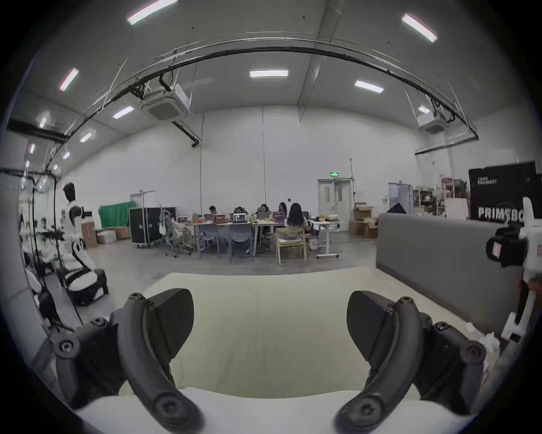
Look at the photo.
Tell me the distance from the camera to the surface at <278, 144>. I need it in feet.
19.8
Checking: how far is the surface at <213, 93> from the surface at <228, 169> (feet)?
10.4
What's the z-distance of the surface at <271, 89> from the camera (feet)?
15.8
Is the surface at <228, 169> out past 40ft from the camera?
No.
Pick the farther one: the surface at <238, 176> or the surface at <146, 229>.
surface at <238, 176>
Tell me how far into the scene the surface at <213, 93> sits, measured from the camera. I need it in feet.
15.4
